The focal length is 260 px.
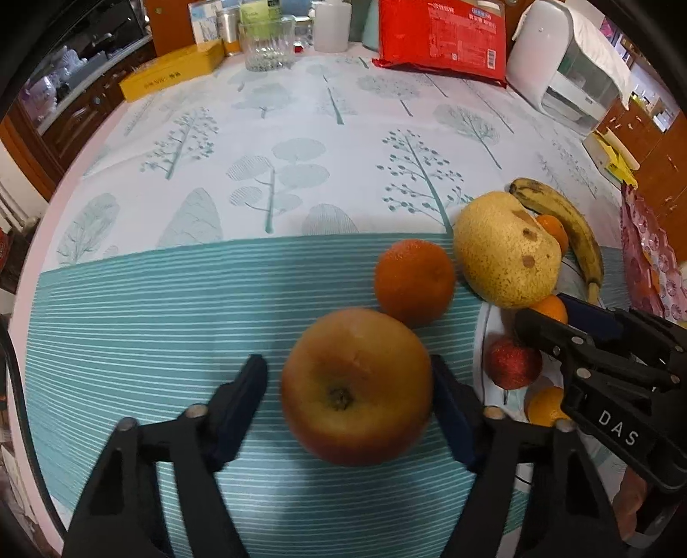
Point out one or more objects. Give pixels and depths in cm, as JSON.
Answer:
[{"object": "teal-striped tablecloth", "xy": [150, 309], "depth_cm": 14.0}, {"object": "large apple", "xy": [357, 386], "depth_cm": 8.3}]

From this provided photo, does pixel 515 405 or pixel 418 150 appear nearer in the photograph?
pixel 515 405

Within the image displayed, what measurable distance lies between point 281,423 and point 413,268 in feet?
0.341

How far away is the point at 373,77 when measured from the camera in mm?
278

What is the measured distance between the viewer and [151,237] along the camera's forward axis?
15.9 centimetres

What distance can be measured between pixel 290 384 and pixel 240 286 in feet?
0.270

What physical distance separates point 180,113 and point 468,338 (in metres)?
0.383

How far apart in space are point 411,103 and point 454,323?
0.870 ft

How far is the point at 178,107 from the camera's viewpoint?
23.3cm

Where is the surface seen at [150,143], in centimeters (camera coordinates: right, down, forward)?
(-21.4, -16.5, 20.3)

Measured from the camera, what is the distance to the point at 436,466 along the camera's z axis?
0.120 metres

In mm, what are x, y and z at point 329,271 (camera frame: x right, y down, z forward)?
(-7, -12, 159)

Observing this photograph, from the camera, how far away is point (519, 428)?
2.41 inches

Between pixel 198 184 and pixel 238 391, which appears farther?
pixel 198 184

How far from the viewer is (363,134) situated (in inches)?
8.45

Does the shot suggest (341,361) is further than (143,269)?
No

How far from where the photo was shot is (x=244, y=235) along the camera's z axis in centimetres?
16.5

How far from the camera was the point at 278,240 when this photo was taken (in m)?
0.165
